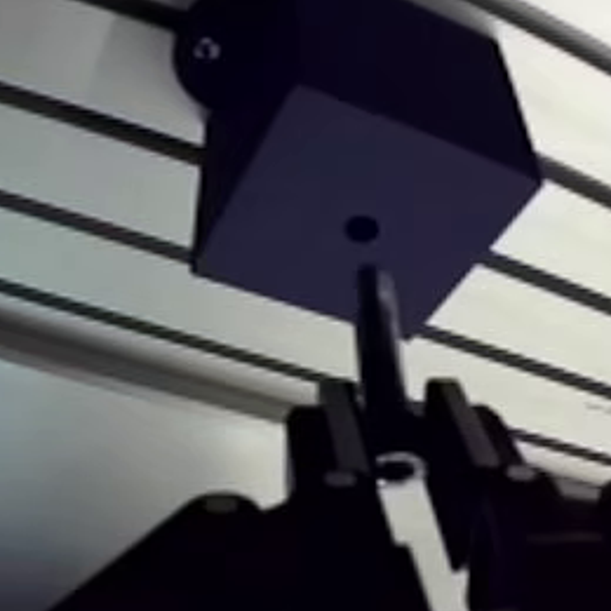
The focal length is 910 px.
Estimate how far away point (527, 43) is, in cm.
27.3
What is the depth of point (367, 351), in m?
0.185
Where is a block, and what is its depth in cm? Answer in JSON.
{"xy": [348, 121], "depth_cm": 21.9}
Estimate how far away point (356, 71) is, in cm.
22.5
